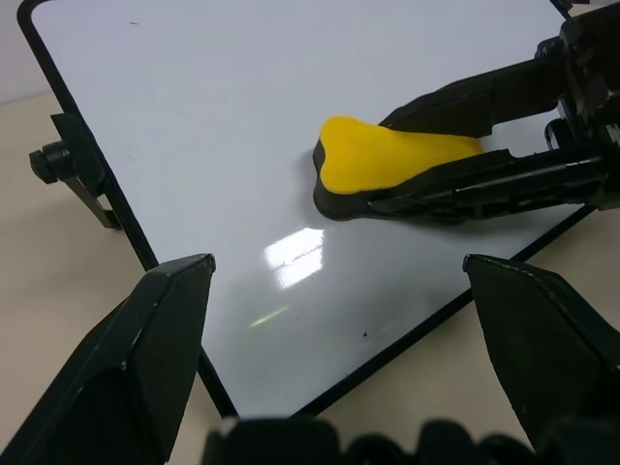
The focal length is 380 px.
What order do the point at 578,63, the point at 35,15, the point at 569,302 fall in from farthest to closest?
1. the point at 35,15
2. the point at 578,63
3. the point at 569,302

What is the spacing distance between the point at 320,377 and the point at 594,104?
0.408 ft

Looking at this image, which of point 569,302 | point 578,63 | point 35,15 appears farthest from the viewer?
point 35,15

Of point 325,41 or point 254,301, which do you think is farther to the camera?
point 325,41

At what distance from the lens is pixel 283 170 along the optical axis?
156 mm

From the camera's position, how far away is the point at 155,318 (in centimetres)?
6.7

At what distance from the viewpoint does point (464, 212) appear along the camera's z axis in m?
0.138

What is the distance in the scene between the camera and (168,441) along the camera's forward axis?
70 mm

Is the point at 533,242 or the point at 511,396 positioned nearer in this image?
the point at 511,396

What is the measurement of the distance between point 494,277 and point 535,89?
0.092 m

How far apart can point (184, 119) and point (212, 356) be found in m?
0.093

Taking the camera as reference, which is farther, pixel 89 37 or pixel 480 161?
pixel 89 37

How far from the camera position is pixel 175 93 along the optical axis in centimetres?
15.7

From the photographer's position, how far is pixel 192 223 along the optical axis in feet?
0.459

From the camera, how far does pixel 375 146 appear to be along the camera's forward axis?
0.485 ft

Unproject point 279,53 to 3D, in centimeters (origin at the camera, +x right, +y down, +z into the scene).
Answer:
(-1.4, -8.4, 17.5)

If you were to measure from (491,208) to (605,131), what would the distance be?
1.58 inches

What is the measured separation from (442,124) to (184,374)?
12.9 centimetres

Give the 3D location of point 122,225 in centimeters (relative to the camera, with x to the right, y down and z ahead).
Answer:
(-6.7, -0.3, 13.6)

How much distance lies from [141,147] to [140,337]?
0.342 ft

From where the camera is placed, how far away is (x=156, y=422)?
0.216ft

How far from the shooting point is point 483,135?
158 mm

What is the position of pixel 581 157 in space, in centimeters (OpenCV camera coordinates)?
(8.6, -2.4, 11.9)
